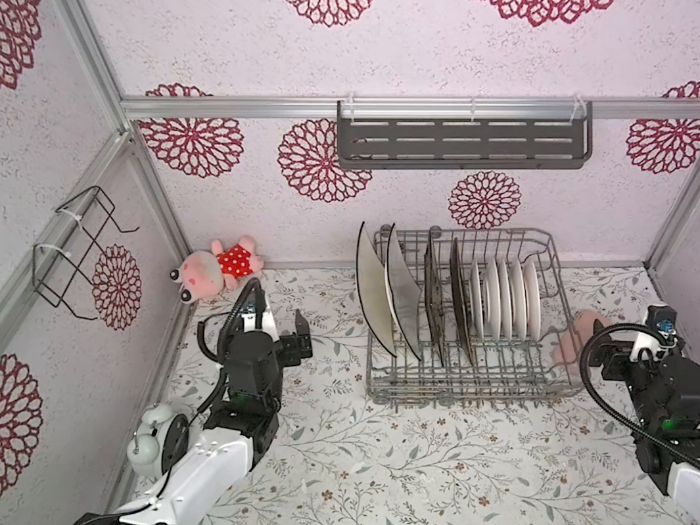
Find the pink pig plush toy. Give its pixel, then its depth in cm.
(202, 276), 112.1 cm
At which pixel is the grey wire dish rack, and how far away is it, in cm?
(446, 326), 109.7 cm
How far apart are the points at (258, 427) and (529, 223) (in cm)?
84.0
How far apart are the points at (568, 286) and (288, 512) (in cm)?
81.0
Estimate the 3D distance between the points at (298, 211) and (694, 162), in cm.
88.9
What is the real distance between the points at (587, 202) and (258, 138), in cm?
75.5
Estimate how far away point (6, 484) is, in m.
0.698
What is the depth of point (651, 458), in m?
0.632
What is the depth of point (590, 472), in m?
0.899
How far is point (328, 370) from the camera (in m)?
1.042
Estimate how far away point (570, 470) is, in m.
0.900
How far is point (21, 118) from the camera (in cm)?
72.2
